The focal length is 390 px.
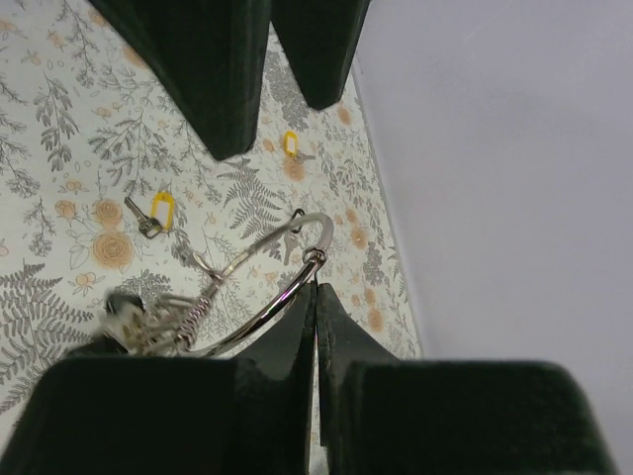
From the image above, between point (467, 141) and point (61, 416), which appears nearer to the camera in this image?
point (61, 416)

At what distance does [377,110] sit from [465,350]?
0.525 m

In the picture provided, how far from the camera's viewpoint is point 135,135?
0.454 meters

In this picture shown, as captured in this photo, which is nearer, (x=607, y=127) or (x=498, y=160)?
(x=607, y=127)

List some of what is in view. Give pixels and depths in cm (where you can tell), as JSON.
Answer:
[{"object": "loose yellow-headed key", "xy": [159, 210], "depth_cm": 44.7}, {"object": "keyring", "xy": [259, 259]}]

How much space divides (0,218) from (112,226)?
0.304 ft

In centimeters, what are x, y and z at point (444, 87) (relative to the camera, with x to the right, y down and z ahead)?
(23.7, -29.3, 73.2)

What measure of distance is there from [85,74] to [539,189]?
25.76 inches

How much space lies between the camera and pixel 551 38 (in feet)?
1.983

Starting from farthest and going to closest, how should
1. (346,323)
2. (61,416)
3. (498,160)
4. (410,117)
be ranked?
(410,117) → (498,160) → (346,323) → (61,416)

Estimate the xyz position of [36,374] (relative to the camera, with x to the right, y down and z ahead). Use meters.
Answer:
(-0.243, 0.114, 0.328)

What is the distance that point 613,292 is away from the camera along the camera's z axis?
1.810ft

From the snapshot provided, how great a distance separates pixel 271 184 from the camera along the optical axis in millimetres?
585

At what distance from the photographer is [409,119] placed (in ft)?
2.574

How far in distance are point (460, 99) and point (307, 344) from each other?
0.733m

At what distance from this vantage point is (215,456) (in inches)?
1.17

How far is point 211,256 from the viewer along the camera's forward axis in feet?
1.570

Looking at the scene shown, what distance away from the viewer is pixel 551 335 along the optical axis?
608 millimetres
